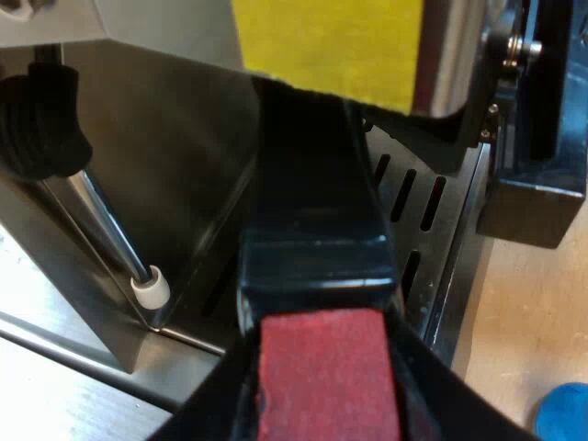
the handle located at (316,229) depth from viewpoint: 9.2 cm
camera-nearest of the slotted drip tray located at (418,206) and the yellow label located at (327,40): the yellow label
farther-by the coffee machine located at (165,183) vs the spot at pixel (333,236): 13.2 cm
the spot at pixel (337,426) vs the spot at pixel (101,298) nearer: the spot at pixel (337,426)
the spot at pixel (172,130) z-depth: 21.7 cm
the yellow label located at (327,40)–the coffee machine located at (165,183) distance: 15.9 cm
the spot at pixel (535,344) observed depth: 29.3 cm
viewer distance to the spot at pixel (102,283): 20.4 cm
